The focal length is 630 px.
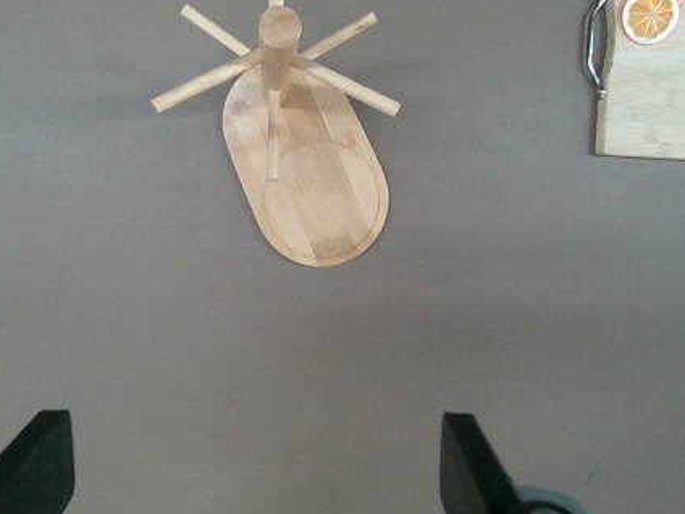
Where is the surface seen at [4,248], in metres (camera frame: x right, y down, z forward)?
(-0.345, -0.009, 0.612)

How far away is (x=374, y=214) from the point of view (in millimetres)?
647

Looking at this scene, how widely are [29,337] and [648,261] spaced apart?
0.660 m

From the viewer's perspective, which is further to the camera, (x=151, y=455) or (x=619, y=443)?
(x=619, y=443)

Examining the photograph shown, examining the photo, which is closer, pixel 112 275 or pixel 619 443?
pixel 112 275

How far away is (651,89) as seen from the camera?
662mm

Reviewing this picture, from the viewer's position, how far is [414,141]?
0.653 metres

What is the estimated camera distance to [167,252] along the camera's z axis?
634 millimetres

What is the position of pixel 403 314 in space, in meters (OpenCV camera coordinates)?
(0.063, 0.059, 0.675)

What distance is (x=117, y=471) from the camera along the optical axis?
0.657 meters

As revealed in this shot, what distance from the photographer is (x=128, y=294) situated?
635mm

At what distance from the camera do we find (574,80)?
66.7cm

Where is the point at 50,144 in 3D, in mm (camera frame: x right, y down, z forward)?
(-295, -113, 605)

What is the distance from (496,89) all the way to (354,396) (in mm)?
356

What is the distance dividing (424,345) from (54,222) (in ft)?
1.329

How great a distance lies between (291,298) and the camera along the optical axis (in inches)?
25.86

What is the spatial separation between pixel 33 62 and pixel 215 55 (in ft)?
0.601

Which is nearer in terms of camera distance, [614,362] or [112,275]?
[112,275]

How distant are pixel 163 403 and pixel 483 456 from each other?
57.4 centimetres

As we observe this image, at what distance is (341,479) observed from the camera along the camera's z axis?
68.9cm

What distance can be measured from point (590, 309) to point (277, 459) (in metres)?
0.373
